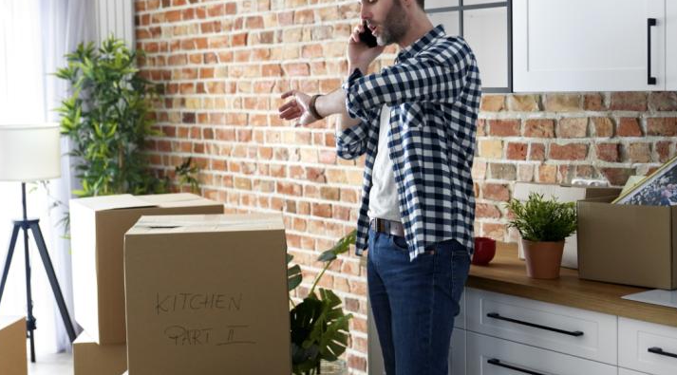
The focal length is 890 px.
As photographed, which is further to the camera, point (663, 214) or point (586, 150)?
point (586, 150)

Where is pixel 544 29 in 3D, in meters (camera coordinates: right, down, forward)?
(0.60, -0.46, 2.60)

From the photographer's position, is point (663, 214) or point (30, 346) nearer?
point (663, 214)

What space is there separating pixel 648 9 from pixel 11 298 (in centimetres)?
378

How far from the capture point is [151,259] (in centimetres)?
202

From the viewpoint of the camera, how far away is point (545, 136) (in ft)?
9.95

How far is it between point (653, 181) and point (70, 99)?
3.26 m

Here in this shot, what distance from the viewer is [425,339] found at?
233cm

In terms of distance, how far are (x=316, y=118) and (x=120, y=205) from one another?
829 mm

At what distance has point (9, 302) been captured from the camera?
15.9ft

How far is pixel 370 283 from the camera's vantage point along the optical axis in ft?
8.28

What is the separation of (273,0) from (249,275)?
7.76 ft

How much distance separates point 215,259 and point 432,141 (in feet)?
2.18

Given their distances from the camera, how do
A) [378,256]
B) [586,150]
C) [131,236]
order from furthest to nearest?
[586,150]
[378,256]
[131,236]

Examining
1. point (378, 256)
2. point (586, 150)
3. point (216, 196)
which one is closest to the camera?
point (378, 256)

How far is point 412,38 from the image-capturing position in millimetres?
2450

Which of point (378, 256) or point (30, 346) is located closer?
point (378, 256)

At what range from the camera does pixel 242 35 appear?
14.3ft

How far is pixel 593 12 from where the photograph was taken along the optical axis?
247 cm

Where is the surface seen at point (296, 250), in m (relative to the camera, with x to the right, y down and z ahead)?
(-0.20, 0.29, 4.17)

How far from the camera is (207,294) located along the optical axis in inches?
79.8

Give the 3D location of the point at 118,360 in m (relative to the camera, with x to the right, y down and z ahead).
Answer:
(-0.72, 0.57, 2.93)

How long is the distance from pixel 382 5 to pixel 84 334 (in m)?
1.53
